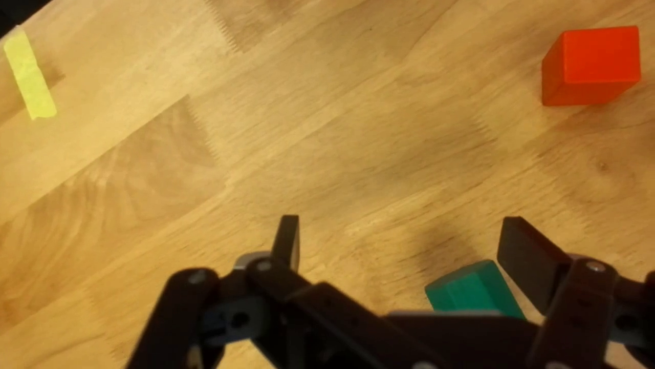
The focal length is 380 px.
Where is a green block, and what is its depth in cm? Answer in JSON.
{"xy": [476, 292], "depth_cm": 17.5}
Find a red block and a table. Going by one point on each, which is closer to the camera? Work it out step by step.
Red block: pixel (593, 64), depth ≈ 18.0 cm
Table: pixel (307, 143), depth ≈ 24.4 cm
Compare the depths: 18.0 < 24.4
Answer: red block
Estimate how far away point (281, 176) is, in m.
0.245
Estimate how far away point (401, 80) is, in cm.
23.5
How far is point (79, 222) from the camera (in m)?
0.278
